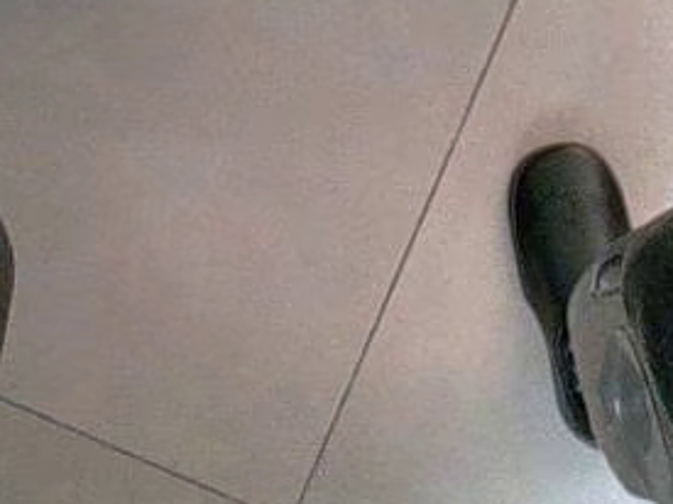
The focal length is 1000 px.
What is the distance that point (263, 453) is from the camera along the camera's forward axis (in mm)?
684

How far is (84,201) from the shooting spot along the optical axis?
0.66m

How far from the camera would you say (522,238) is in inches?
25.06

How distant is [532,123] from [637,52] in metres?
0.07

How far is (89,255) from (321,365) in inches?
6.81

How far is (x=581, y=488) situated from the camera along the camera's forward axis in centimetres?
67.0

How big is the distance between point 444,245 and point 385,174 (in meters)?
0.06

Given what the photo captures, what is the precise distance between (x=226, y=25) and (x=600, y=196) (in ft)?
0.84

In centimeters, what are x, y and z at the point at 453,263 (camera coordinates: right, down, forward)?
(7.4, 0.6, 64.7)

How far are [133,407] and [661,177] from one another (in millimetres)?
378

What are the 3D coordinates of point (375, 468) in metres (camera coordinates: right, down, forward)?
(0.025, 0.145, 0.681)

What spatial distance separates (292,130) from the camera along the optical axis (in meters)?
0.64

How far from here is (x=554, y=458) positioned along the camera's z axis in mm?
667

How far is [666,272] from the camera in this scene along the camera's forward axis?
10.0 cm

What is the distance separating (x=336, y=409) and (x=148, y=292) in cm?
14.9

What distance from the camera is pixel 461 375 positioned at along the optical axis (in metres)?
0.66

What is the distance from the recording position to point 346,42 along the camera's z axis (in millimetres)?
620

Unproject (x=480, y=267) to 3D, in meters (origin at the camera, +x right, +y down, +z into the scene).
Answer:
(0.091, 0.009, 0.645)
